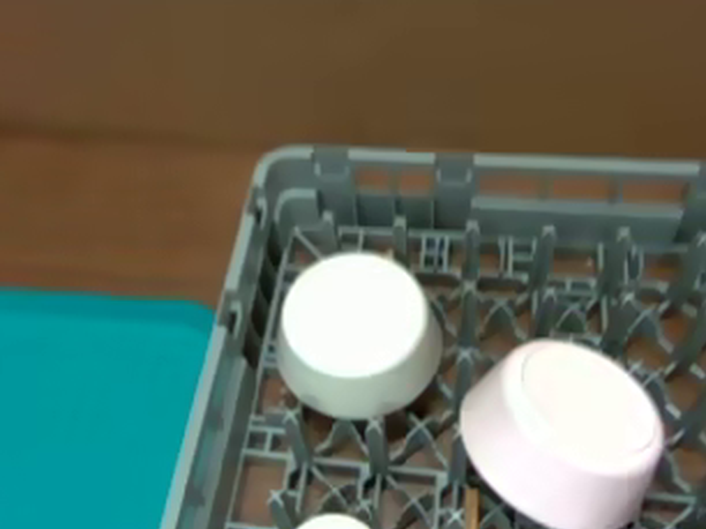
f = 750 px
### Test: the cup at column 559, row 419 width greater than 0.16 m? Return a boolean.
False

